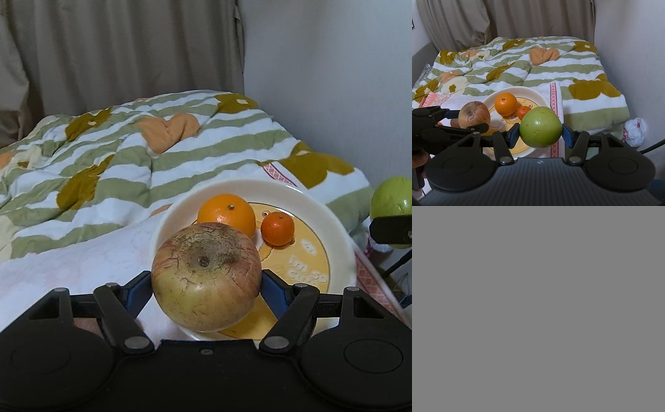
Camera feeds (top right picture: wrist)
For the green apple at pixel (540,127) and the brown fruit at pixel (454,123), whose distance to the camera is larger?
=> the brown fruit
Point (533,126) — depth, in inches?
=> 4.7 in
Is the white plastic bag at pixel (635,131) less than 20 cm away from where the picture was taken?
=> no
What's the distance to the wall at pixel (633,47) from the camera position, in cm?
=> 47.7 cm
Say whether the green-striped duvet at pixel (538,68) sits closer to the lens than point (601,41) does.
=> yes
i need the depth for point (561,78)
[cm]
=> 63.7 cm
